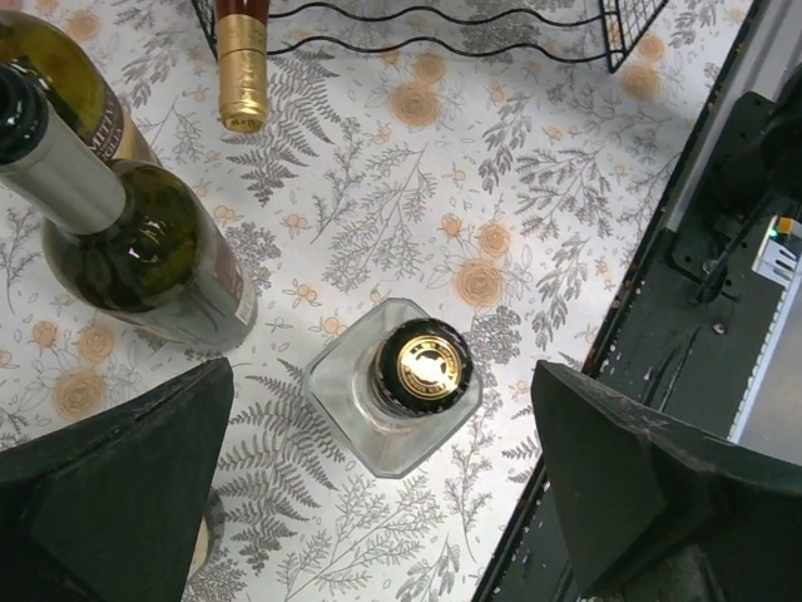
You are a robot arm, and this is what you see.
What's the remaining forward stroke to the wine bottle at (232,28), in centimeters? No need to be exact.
25

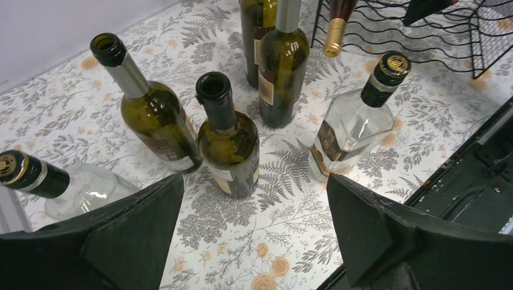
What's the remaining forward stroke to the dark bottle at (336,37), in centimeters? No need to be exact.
34

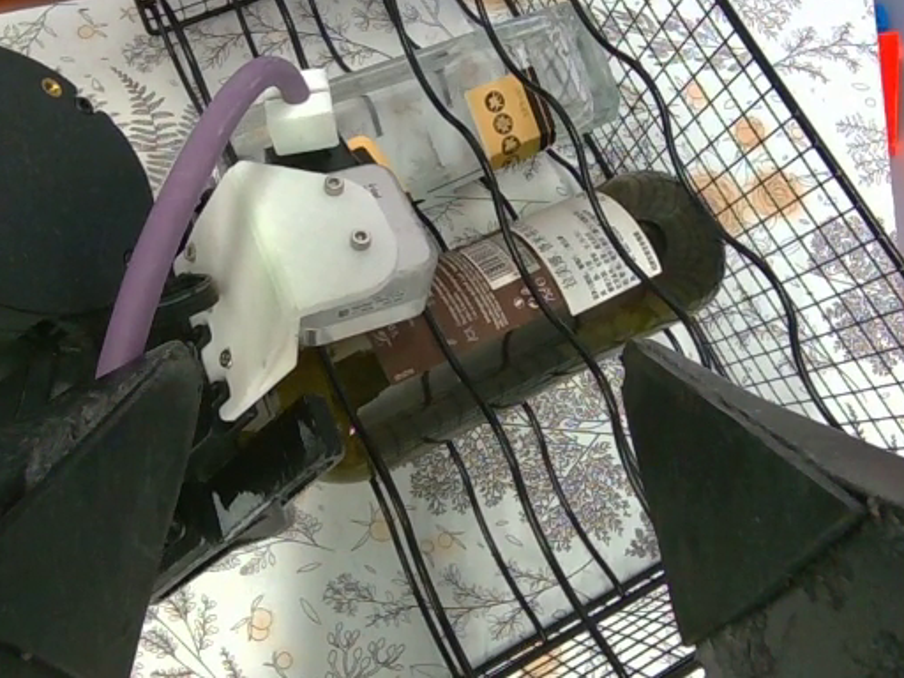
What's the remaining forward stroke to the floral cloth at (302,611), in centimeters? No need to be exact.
2

